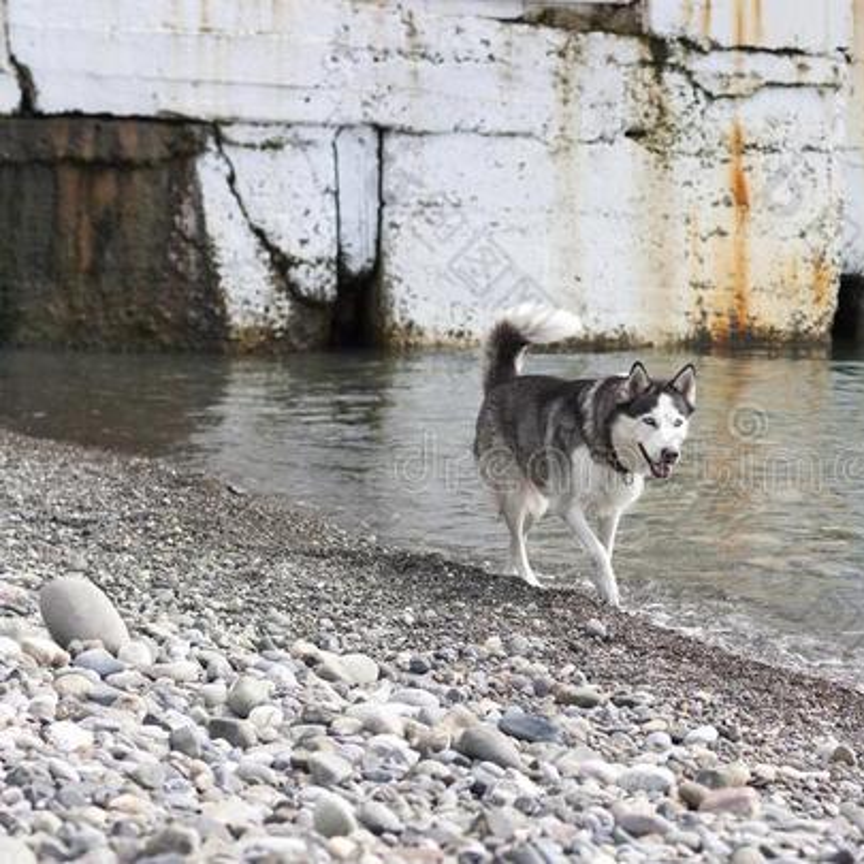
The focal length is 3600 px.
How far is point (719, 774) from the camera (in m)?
7.53
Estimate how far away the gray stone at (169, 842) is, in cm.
586.0
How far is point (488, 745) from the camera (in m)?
7.52
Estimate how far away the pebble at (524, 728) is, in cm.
807.7
